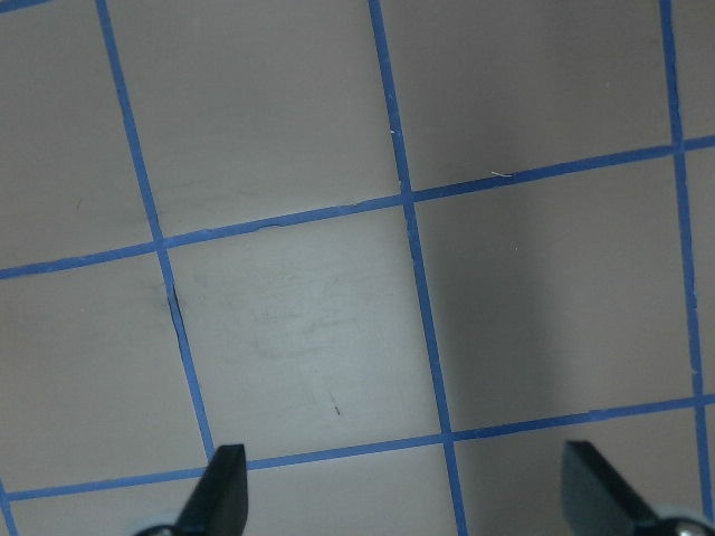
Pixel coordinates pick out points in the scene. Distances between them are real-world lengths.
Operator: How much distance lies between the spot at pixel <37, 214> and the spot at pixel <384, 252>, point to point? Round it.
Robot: 34 centimeters
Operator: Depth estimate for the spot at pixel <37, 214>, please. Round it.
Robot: 50 centimeters
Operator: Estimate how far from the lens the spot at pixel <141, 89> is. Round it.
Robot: 47 centimeters
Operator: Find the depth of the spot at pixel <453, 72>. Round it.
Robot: 45 centimeters
